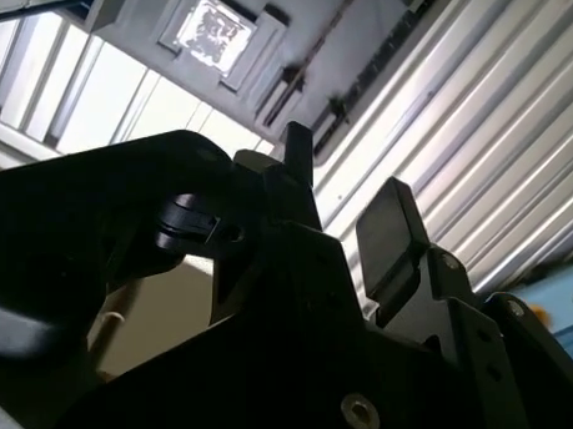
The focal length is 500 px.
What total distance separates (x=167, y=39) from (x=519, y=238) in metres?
0.292

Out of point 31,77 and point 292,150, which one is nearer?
point 292,150

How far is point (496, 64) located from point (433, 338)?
26.4 cm

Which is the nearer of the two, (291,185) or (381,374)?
(381,374)

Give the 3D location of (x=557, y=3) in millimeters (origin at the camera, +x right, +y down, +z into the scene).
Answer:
(165, -129, 282)

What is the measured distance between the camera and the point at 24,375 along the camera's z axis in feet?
0.217

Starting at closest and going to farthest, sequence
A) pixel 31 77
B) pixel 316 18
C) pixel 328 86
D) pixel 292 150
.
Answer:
pixel 292 150 → pixel 316 18 → pixel 328 86 → pixel 31 77

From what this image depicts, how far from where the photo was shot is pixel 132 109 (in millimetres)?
340

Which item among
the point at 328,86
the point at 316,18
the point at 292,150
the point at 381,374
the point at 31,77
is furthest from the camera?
the point at 31,77

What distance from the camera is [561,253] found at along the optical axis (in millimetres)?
378

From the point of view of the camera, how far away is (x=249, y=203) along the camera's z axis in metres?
0.102

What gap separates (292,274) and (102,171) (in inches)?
1.54

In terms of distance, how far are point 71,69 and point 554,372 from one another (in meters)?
0.330

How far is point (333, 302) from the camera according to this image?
8.0 centimetres

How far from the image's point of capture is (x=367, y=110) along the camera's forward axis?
328 millimetres

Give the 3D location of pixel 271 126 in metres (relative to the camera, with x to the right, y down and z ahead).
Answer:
(-0.009, -0.056, 0.311)

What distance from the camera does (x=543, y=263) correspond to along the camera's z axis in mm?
384

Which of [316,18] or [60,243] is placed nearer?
[60,243]

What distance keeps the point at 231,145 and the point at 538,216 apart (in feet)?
0.772

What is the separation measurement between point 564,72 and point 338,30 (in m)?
0.151

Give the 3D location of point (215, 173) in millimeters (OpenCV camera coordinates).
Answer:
(-14, -8, 103)

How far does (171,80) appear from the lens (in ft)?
1.053

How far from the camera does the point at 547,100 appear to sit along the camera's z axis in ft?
1.029
